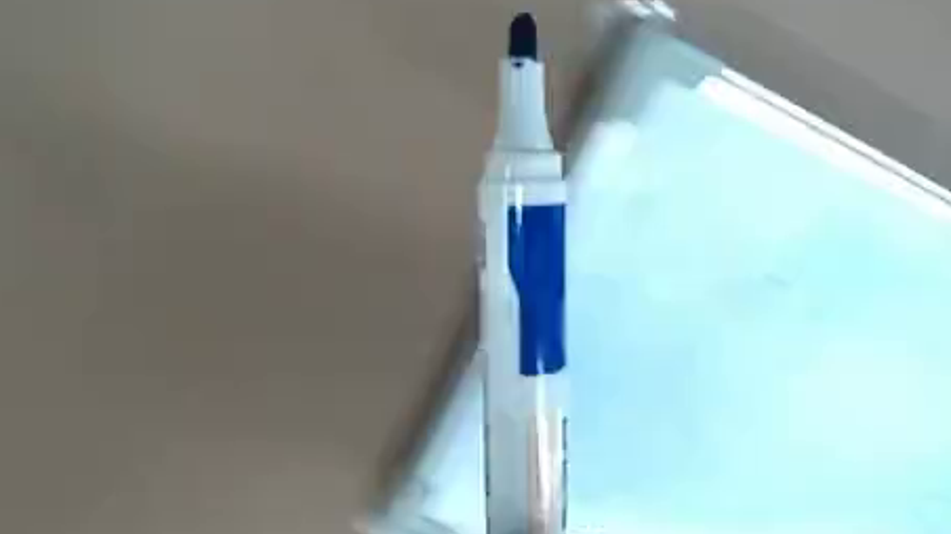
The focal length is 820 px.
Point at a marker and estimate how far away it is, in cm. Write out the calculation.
Pixel: (520, 196)
Edge pixels: (484, 395), (564, 395)
Span in the image = 564 - 484 = 80 px
Actual span ~ 1.3 cm
Distance from the camera = focal length * actual span / span in the image = 820 * 1.3 / 80 = 13.3 cm
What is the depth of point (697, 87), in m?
0.362
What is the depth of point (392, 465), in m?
0.434
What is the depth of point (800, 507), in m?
0.548
